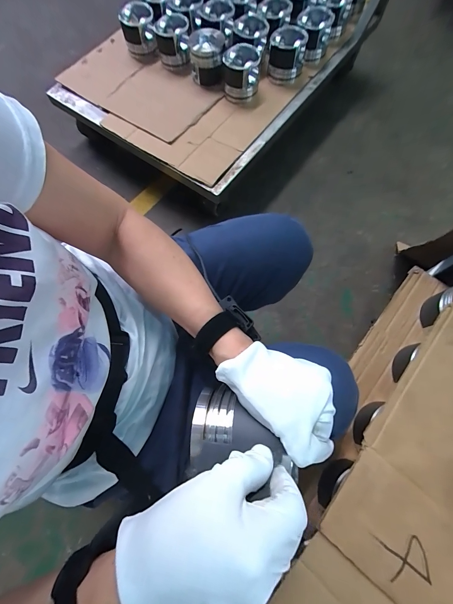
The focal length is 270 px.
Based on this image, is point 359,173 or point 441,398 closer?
point 441,398

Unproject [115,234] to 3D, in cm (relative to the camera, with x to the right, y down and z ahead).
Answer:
(-11.8, -7.1, 28.5)

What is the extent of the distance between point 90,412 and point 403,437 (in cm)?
39.4

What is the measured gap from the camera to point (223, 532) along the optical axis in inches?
6.80

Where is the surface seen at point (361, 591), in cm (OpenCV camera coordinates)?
(15.8, 33.9, 31.0)

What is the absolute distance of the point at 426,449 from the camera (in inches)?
14.10

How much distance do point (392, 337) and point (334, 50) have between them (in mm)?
1051

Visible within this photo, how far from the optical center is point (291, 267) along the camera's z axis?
16.32 inches

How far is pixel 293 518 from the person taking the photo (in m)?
0.180

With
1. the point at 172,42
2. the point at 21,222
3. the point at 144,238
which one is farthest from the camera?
the point at 172,42

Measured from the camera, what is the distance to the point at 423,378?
40.1cm

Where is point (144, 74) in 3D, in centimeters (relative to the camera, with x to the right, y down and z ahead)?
(-26.7, -73.6, 88.3)

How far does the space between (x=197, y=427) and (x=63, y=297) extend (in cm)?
19.2

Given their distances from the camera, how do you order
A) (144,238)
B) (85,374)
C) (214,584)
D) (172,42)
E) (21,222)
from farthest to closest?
(172,42) > (144,238) > (85,374) > (21,222) > (214,584)

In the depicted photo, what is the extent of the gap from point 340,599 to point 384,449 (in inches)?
6.97

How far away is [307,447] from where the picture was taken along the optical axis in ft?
0.727

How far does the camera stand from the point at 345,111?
1.116 meters

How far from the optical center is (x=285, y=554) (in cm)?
17.2

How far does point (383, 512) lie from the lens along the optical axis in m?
0.332

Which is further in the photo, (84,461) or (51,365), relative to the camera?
(84,461)

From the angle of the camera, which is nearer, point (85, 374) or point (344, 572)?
point (85, 374)

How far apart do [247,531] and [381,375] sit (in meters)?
0.429

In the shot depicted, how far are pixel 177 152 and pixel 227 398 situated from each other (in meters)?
0.761
